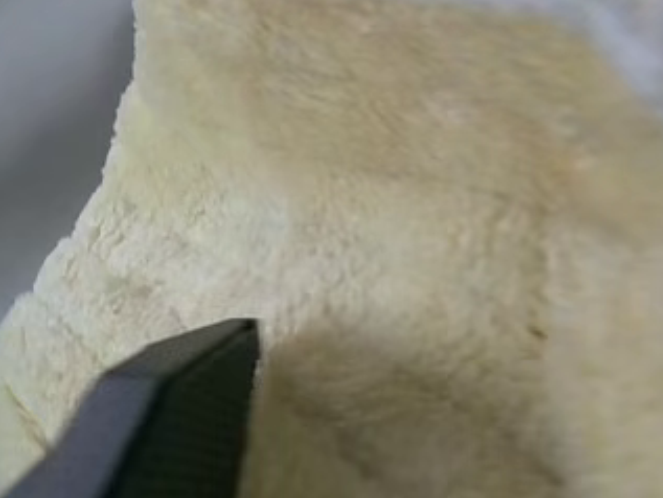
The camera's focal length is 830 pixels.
How far is point (549,319) from me, looking through this camera in centimetres? Round it.
8 centimeters
Which is further into the scene, point (599,492) or point (358,264)?
Point (358,264)
How far from the camera would you say point (329,59) is in centimetres? Round it.
9 centimeters
what depth is point (270,398) at
(in centimetres) Round it.
10 centimeters
Work out how far point (130,321) is from the camera's viewpoint. (in centimetres) Round it.
13 centimeters
Tell me how far into the scene point (231,448) sits, measured from the camera. (in centimetres) Round it.
8 centimeters
